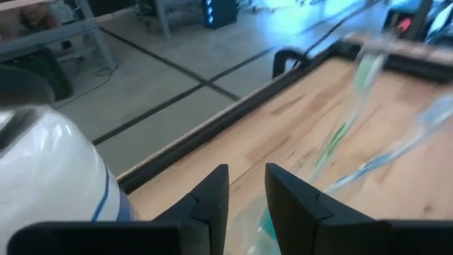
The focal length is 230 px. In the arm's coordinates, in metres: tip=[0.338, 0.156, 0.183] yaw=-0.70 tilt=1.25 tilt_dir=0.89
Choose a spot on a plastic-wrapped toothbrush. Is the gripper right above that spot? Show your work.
Plastic-wrapped toothbrush: at (429, 121)
Spot straight below the gripper: below the image
Gap right in the image ≈ 0.158 m
Gap up in the image ≈ 0.081 m
Image right, in the arm's axes = (cos(yaw), sin(yaw)) = (cos(-0.70), sin(-0.70)) = (0.765, -0.644)
Image up, in the arm's axes = (-sin(yaw), cos(yaw)) = (0.644, 0.765)
Move = gap right × image right + gap up × image up = 0.158 × (0.765, -0.644) + 0.081 × (0.644, 0.765) = (0.173, -0.040) m
Target = tip + move = (0.338, 0.156) + (0.173, -0.040) = (0.511, 0.116) m
Length of the move = √(0.173² + (-0.040)²) = 0.178 m
Lined up (within 0.02 m)? 0.178 ≥ 0.02, so no
